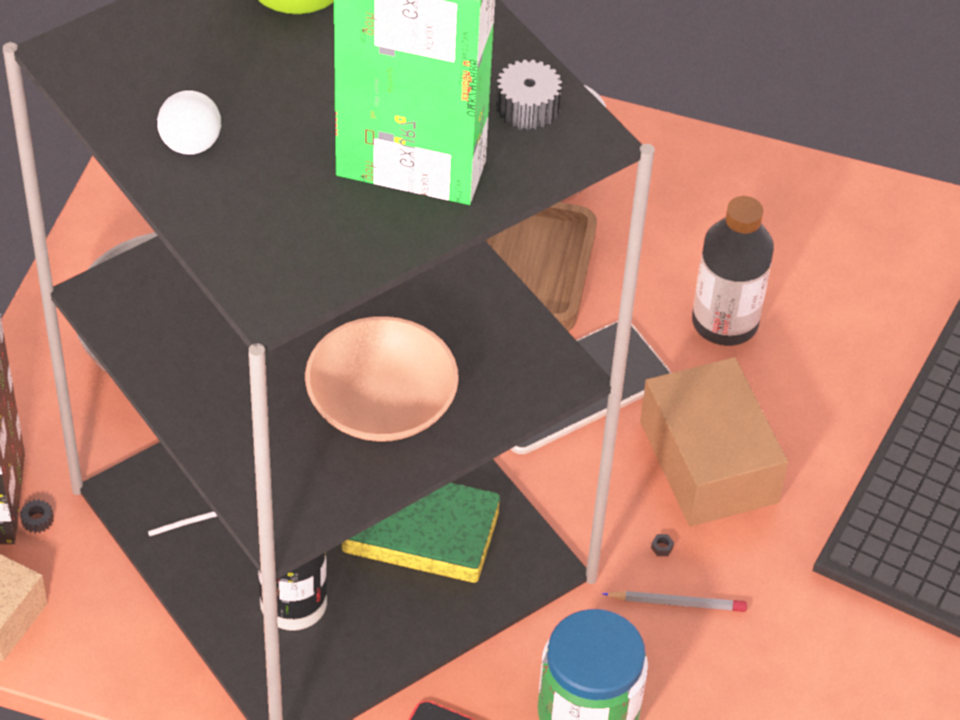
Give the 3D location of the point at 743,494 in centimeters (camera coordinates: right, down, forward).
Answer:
(21.4, 10.9, 206.8)

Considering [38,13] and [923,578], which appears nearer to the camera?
[923,578]

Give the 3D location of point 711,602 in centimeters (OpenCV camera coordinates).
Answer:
(18.4, 19.3, 202.7)

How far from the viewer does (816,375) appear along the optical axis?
218.2cm

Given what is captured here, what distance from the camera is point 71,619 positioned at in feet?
6.579

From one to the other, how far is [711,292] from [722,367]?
78 millimetres

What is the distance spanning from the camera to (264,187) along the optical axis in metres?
1.613

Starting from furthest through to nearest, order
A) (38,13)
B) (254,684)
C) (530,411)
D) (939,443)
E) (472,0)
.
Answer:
(38,13) → (939,443) → (254,684) → (530,411) → (472,0)

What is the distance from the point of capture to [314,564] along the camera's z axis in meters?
1.938

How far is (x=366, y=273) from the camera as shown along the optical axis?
1.573 meters

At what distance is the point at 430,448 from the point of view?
1.802 m

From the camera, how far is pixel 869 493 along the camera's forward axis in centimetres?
209.1

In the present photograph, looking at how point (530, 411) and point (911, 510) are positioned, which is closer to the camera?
point (530, 411)

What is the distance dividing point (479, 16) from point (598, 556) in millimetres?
648

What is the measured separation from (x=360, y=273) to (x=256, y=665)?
0.507 m

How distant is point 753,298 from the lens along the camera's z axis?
84.81 inches

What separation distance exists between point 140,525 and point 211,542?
6.0 cm

